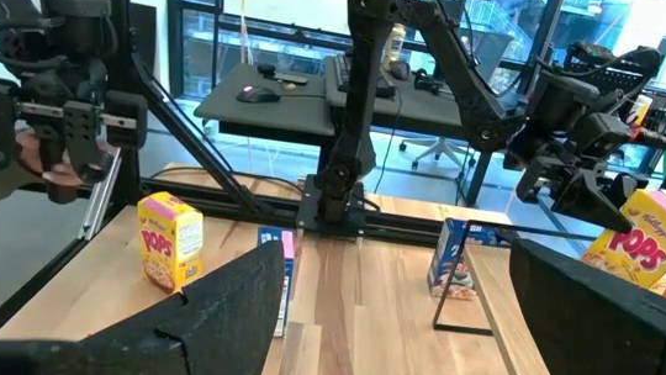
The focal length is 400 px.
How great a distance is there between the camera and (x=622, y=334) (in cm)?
6.3

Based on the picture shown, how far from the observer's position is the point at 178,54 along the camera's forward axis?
3514 mm

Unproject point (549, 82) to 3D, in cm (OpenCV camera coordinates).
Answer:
(27.9, -13.6, 49.1)

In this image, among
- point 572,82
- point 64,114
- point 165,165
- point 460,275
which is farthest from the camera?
point 165,165

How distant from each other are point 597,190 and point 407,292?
0.32 metres

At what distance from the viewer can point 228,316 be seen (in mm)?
74

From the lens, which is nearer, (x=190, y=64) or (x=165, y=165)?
(x=165, y=165)

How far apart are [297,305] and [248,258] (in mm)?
499

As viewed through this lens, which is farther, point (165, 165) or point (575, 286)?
point (165, 165)

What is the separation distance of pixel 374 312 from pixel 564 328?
52.0cm

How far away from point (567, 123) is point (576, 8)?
11.854ft

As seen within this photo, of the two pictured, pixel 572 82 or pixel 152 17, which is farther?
pixel 152 17

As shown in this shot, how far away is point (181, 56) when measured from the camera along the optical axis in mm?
3536

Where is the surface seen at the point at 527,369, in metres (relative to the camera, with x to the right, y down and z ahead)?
(0.168, 0.157, 0.331)

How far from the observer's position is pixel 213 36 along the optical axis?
3405 mm

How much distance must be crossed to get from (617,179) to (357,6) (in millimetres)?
409

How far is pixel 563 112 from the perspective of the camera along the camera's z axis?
484 mm

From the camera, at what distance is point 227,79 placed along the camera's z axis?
1313 mm

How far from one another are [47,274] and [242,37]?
9.949 ft

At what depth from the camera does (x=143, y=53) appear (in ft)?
10.73

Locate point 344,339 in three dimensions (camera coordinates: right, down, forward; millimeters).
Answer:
(16, 199, 523)

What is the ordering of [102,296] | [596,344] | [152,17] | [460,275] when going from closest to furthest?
[596,344] < [102,296] < [460,275] < [152,17]

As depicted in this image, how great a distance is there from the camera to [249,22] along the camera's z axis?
327.2cm
